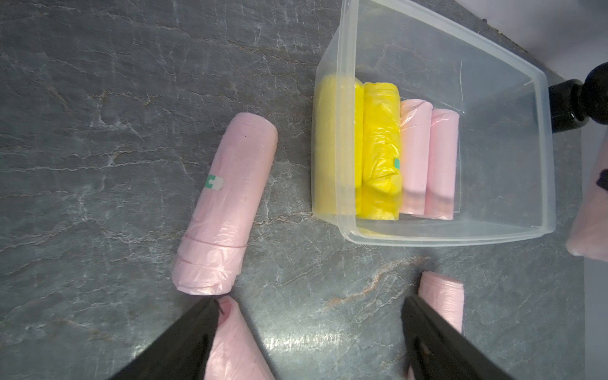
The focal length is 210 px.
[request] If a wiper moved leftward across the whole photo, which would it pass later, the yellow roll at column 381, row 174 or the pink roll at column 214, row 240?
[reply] the pink roll
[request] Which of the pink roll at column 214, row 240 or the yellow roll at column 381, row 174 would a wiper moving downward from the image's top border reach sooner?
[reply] the yellow roll
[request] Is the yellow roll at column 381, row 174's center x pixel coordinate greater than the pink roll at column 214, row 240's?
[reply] yes
